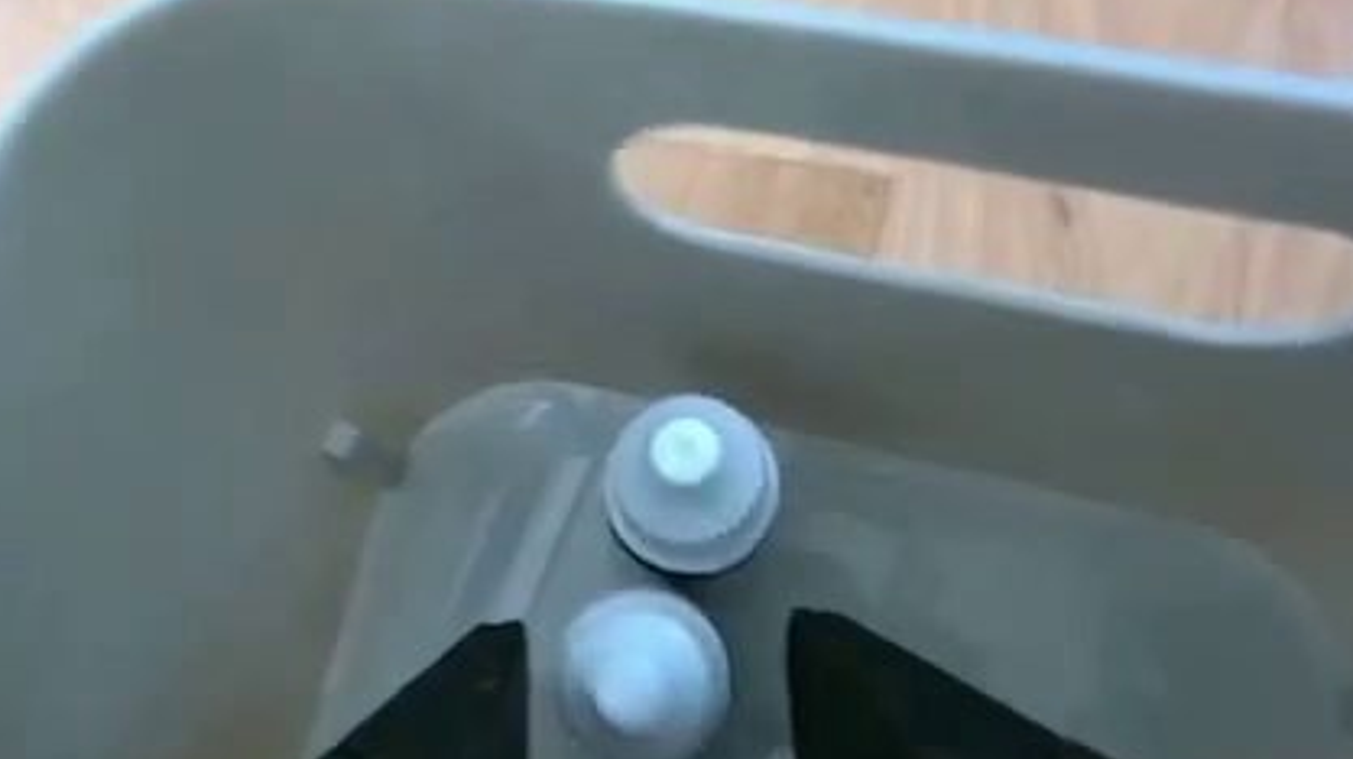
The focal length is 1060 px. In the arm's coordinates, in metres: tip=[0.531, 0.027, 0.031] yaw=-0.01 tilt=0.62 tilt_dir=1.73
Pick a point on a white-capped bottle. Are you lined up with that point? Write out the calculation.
White-capped bottle: at (644, 669)
Going straight down, the gripper lands at: (650, 642)
Error right in the image ≈ 0.000 m
Error up in the image ≈ -0.003 m
Image right, in the arm's axes = (cos(yaw), sin(yaw)) = (cos(-0.01), sin(-0.01)) = (1.000, -0.010)
Image up, in the arm's axes = (-sin(yaw), cos(yaw)) = (0.010, 1.000)
Move = error right × image right + error up × image up = 0.000 × (1.000, -0.010) + (-0.003) × (0.010, 1.000) = (0.000, -0.003) m
Target = tip + move = (0.531, 0.027) + (0.000, -0.003) = (0.531, 0.024) m
Distance to move = √(0.000² + (-0.003)²) = 0.003 m
Lined up (within 0.02 m)? 0.003 < 0.02, so yes
